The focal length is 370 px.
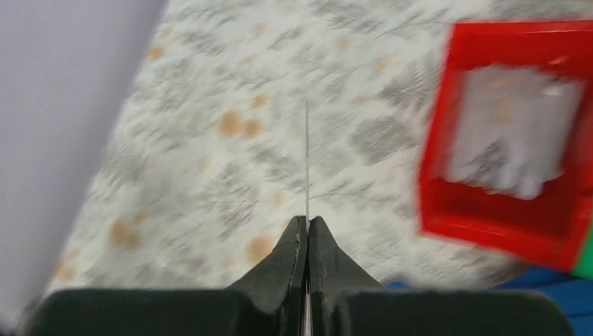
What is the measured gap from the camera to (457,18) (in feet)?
1.258

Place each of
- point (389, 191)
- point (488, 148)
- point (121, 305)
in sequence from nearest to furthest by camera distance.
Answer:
point (121, 305)
point (488, 148)
point (389, 191)

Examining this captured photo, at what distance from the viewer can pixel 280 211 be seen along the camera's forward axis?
0.451 metres

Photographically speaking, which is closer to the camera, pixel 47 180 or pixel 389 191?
pixel 389 191

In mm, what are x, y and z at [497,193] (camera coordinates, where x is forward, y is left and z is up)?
(323, -179, -23)

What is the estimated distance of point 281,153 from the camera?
1.527 feet

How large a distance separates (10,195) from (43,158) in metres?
0.075

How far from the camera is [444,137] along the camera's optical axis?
0.312 metres

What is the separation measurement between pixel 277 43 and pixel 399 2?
0.164 m

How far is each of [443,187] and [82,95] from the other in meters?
0.584

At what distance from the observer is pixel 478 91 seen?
34.0 cm

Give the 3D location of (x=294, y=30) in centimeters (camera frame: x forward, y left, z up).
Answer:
(49.1, 0.2, 17.9)

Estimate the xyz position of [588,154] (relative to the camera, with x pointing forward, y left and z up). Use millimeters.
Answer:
(255, -207, 10)

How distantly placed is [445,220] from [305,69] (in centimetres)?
25.6

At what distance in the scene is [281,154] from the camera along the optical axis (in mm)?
465

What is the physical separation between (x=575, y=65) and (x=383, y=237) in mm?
226

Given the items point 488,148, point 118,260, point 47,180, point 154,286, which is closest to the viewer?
point 488,148

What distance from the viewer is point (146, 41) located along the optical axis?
652 mm

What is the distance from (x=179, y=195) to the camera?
0.544 m

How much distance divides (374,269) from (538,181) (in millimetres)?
172

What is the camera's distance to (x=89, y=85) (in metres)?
0.632

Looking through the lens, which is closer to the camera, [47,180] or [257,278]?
[257,278]

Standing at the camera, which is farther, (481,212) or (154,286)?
(154,286)
